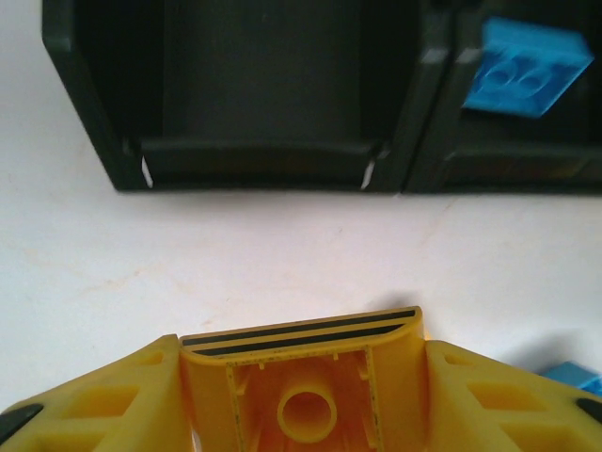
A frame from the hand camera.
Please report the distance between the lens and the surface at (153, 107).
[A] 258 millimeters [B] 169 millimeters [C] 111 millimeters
B
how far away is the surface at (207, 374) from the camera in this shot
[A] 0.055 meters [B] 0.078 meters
B
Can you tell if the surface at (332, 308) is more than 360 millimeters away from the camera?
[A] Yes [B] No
B
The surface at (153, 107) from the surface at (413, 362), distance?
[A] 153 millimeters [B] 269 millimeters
A
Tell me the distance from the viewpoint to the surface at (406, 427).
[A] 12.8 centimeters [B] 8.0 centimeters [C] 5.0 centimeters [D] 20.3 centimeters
B
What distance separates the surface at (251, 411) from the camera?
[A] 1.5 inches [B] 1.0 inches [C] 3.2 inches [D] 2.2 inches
C
